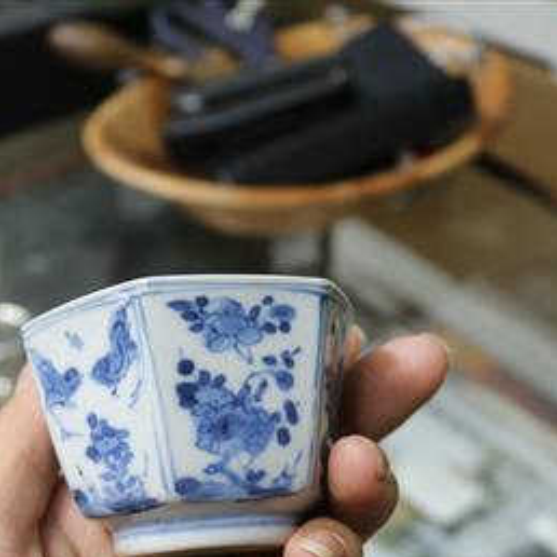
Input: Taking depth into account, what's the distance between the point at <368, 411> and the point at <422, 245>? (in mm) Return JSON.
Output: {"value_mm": 350}
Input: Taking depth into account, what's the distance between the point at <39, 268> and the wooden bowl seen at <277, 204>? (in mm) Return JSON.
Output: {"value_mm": 225}
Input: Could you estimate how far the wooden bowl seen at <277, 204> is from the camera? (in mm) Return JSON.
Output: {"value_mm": 881}
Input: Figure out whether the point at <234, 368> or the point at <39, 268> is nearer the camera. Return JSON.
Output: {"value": "point at <234, 368>"}
